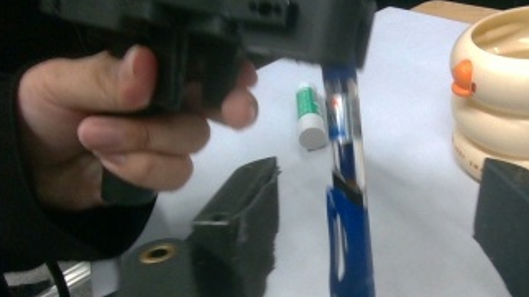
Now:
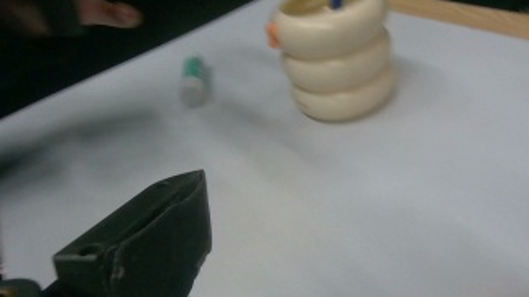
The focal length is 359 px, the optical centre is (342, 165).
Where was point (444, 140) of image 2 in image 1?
out of view
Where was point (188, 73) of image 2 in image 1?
[306, 109]
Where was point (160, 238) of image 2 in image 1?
on the gripper
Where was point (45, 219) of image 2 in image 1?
hidden
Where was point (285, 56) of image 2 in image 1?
[468, 104]
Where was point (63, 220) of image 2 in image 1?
out of view
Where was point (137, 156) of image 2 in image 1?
hidden
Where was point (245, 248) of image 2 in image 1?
out of view
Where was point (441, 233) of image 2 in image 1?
out of view
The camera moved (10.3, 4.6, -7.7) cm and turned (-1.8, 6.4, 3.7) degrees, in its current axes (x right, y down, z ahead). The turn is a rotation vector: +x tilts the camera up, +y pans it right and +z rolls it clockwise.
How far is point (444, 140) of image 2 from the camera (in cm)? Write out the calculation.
Match in image 1: out of view, so can't triangulate
Depth by eye: about 29.3 cm
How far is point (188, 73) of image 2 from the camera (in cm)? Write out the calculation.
Match in image 1: (306, 109)
Lens distortion: small
Without the rotation = (306, 109) rotated by (1.8, -6.4, -3.7) degrees = (261, 100)
Parallax in x = 261 - 188 = 73 px
Pixels from centre = 261 - 342 = -81 px
Depth = (focal length * move right - pixels from centre * move ahead) / parallax = (359 * 10.3 - (-81) * (-7.7)) / 73 = (3697.7 - 623.7) / 73 = 3074 / 73 = 42.1 cm
